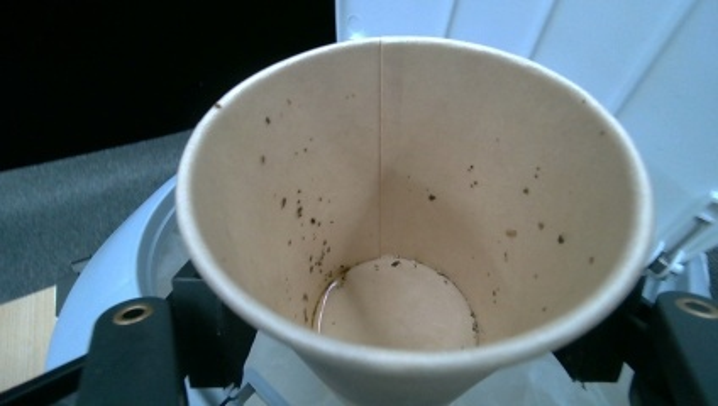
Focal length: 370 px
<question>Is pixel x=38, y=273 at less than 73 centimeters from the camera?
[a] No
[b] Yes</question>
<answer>a</answer>
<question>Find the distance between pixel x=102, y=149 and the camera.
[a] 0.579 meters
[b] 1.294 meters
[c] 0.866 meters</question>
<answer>b</answer>
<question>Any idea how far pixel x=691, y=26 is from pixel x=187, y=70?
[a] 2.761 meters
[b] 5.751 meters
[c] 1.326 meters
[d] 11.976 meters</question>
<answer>c</answer>
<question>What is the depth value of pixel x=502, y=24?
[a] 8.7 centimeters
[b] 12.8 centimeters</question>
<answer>b</answer>
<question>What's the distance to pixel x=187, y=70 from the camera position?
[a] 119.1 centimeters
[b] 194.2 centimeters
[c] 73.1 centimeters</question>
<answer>a</answer>
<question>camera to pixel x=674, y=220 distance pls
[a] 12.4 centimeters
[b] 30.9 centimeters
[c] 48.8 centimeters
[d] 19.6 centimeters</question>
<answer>a</answer>
